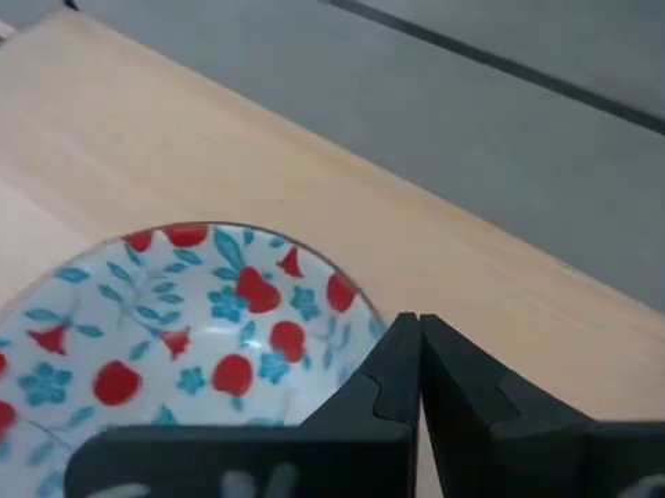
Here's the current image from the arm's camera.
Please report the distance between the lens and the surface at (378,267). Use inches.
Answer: 7.5 in
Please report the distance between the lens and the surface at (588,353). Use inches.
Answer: 6.5 in
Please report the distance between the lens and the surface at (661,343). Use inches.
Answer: 6.5 in
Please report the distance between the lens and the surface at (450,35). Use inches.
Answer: 73.9 in
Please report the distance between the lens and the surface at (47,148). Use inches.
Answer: 9.3 in
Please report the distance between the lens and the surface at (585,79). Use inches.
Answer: 66.9 in
